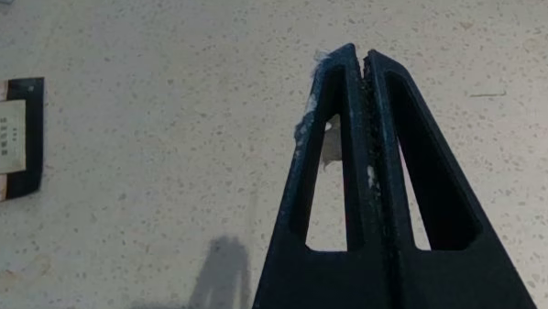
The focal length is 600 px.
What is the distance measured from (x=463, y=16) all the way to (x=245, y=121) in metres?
0.177

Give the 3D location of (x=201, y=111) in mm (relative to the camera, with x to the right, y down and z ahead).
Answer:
(-48, -30, 399)

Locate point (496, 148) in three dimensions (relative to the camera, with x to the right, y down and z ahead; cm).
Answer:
(14.4, -0.4, 37.4)

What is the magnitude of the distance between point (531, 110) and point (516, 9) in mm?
85

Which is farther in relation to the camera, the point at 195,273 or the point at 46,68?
the point at 46,68

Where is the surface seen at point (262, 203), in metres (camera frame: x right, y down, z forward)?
(-0.007, 0.029, 0.372)

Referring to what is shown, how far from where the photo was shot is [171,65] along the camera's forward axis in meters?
0.415

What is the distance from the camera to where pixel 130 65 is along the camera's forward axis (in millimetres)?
417

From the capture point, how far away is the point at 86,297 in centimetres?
35.7

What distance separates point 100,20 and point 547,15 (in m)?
0.330

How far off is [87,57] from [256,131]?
5.37 inches

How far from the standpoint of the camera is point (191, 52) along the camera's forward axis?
1.371ft

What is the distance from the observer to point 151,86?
40.9 cm

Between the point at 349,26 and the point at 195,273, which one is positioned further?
the point at 349,26

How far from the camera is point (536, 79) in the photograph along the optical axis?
1.289ft

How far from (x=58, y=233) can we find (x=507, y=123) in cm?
29.3

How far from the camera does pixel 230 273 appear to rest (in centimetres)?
35.5

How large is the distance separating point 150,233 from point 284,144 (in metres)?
0.099

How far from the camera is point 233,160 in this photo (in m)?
0.383

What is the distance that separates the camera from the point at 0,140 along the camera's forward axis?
39.7cm
